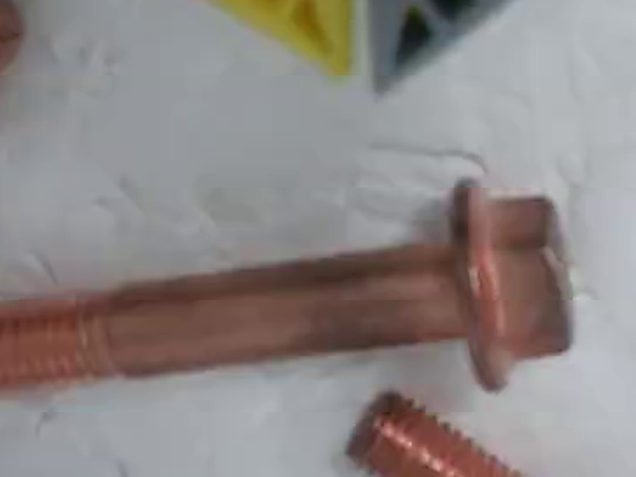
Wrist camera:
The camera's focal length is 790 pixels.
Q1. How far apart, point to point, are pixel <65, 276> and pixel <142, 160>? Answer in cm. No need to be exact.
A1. around 3cm

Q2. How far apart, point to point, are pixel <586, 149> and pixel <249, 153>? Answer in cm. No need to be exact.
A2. around 7cm

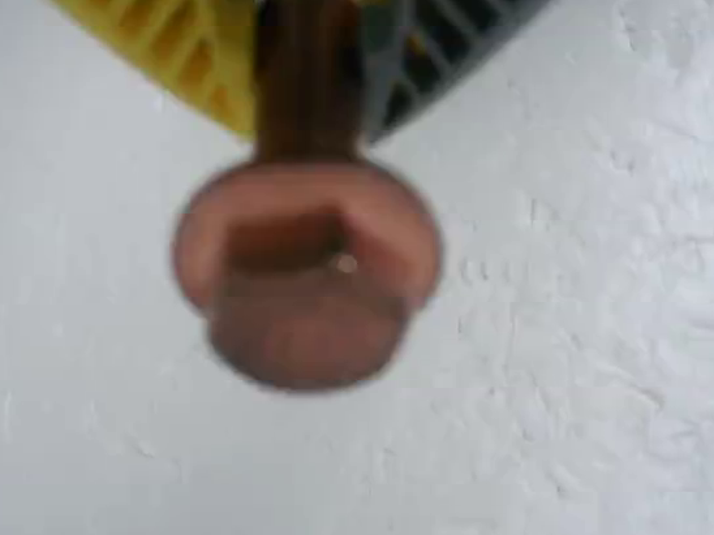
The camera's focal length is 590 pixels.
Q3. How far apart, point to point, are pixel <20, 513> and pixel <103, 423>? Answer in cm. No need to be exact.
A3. around 5cm

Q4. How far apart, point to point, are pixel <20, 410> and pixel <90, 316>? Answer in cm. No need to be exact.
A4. around 5cm

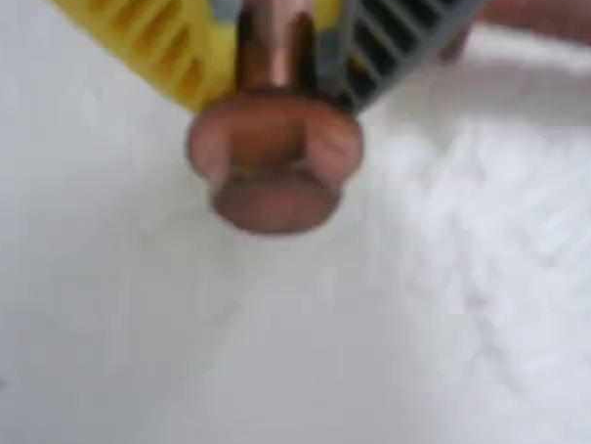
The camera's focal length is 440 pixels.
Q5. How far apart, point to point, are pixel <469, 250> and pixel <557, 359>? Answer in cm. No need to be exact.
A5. around 5cm

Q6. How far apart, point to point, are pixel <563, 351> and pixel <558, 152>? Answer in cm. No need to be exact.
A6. around 7cm

